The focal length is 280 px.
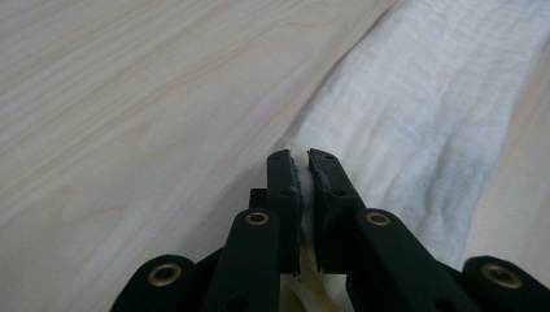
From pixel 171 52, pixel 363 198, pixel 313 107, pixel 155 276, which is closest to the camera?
pixel 155 276

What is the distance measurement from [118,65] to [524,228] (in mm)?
198

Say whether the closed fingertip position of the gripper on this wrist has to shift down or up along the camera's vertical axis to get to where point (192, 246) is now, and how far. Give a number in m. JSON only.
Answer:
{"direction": "down", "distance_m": 0.027}

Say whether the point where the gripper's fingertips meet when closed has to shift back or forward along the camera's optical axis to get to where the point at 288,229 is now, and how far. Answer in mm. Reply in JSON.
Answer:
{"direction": "back", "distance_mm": 37}

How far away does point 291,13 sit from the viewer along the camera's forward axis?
0.158 m

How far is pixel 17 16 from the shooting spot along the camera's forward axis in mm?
145

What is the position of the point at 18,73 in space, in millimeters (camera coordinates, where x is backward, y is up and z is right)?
(-132, 39, -121)

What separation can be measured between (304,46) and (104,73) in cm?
10.1

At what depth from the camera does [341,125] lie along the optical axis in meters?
0.113

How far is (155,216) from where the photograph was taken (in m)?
0.111

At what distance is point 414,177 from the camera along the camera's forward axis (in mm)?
102

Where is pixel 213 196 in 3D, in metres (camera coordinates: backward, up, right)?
(-0.115, -0.017, -0.025)

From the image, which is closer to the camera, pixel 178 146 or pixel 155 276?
pixel 155 276

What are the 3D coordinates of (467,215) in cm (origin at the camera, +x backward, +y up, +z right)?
(-10.7, -2.3, 7.4)

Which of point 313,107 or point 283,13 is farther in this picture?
point 283,13

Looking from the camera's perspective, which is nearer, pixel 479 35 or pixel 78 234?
pixel 78 234

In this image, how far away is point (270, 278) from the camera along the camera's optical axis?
0.173 ft

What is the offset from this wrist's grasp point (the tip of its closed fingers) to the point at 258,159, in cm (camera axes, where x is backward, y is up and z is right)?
(-0.9, 0.6, -1.7)

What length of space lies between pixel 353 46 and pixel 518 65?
8.4cm

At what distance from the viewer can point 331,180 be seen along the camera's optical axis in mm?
82

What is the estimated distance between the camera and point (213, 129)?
0.417 feet

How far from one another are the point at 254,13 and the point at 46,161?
124mm

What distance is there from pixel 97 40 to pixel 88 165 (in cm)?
6.9

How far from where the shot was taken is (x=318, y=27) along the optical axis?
0.509ft

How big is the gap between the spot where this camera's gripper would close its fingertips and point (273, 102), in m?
0.041

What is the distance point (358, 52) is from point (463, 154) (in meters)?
0.065

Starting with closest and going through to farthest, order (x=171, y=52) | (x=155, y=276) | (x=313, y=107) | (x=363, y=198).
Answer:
(x=155, y=276) → (x=363, y=198) → (x=313, y=107) → (x=171, y=52)
